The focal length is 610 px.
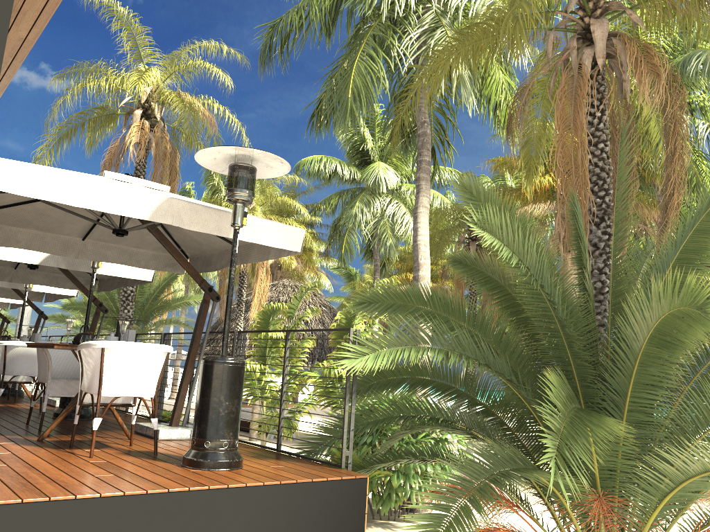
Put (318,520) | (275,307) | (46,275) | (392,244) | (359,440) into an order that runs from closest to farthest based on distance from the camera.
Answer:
(318,520) → (46,275) → (359,440) → (275,307) → (392,244)

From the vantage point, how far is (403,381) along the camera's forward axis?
6.27 metres

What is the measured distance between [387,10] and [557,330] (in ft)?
33.9

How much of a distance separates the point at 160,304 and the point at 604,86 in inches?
583

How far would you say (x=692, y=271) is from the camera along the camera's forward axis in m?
4.62

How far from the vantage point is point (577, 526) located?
482 centimetres

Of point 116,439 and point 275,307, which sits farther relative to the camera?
point 275,307

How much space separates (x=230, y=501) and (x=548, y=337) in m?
3.22

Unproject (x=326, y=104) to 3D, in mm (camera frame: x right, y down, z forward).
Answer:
(-719, -3735, 15364)

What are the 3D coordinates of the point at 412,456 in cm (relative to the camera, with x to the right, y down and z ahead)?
(53, 183, 558)

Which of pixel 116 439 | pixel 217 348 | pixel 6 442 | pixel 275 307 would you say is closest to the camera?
pixel 6 442

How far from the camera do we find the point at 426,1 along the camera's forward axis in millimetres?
14096

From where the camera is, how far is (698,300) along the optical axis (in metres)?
3.35

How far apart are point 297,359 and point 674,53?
1587 centimetres

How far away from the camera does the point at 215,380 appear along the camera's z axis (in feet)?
13.4

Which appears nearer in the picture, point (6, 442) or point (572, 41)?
point (6, 442)

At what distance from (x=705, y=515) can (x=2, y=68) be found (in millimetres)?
6570

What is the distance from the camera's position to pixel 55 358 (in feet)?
19.5

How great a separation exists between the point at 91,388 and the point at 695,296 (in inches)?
155

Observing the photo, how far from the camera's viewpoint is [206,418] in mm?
4029

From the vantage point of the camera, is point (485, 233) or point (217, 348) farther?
point (217, 348)

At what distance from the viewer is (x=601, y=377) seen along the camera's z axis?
5396 millimetres

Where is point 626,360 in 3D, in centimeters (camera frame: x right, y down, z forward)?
(202, 79, 458)
